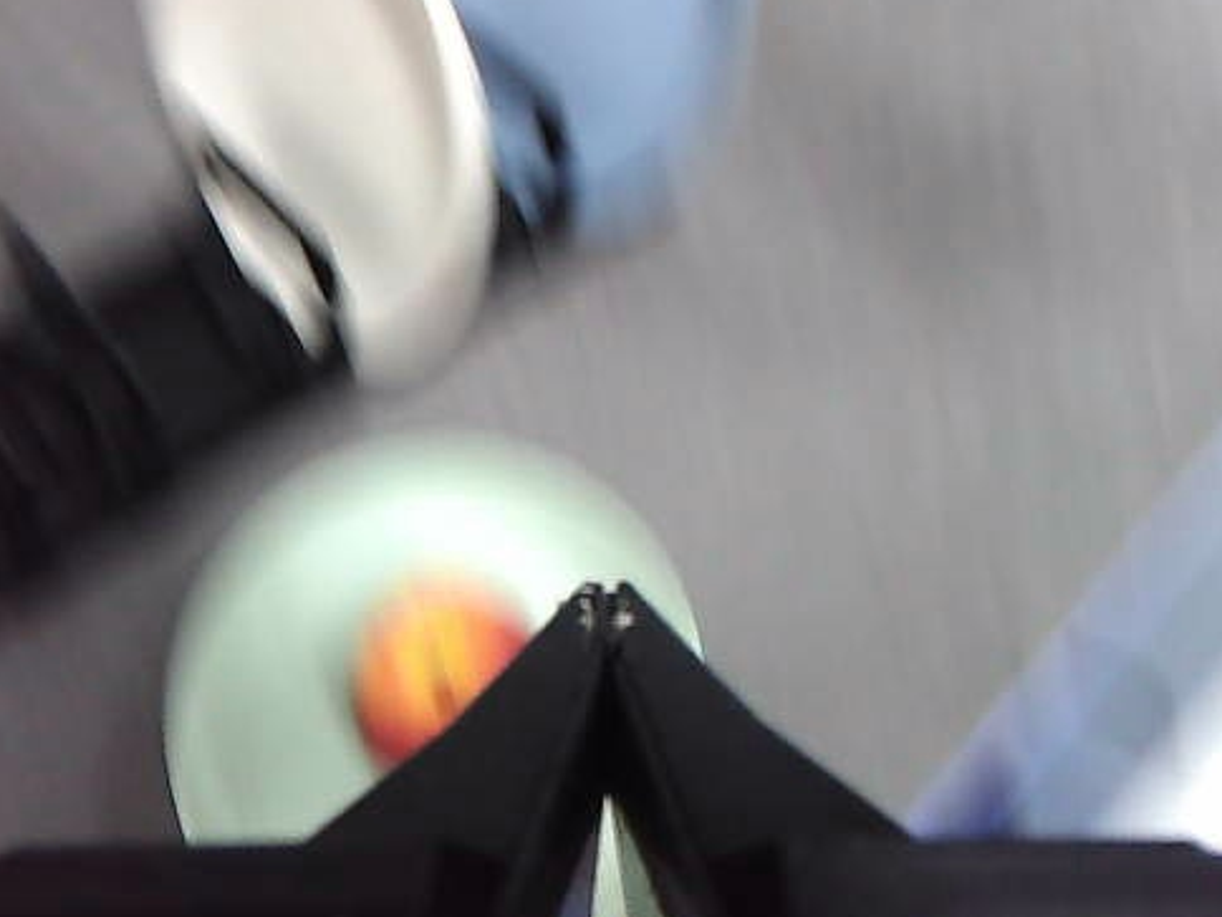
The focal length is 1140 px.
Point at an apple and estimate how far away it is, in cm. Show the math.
Location: (427, 660)
Edge pixels: (356, 721), (488, 589)
Size in the image = sqrt((488 - 356)^2 + (721 - 589)^2) = 187 px
True size: about 6.3 cm
Depth = focal length * true size / size in the image = 1140 * 6.3 / 187 = 38.4 cm
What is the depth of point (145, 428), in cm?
46.9
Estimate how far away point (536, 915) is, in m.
0.09
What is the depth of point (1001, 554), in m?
0.52
